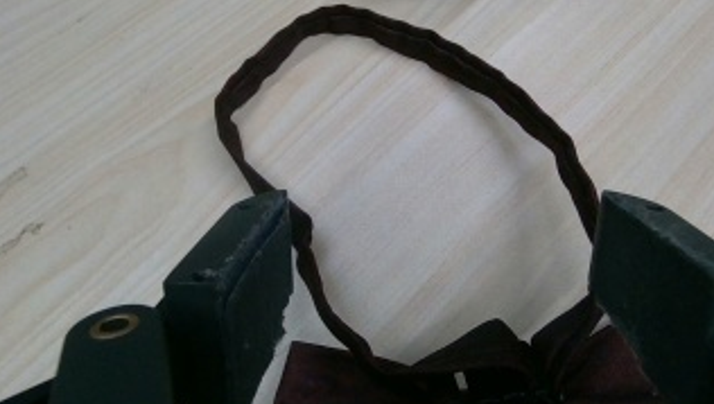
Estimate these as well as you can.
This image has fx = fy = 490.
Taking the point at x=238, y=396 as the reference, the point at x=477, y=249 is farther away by 0.087 m.
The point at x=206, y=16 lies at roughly 0.222 m from the camera.
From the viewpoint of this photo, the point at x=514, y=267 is 0.157 m away.
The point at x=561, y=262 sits 0.156 m from the camera.
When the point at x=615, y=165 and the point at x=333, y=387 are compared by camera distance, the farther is the point at x=615, y=165.
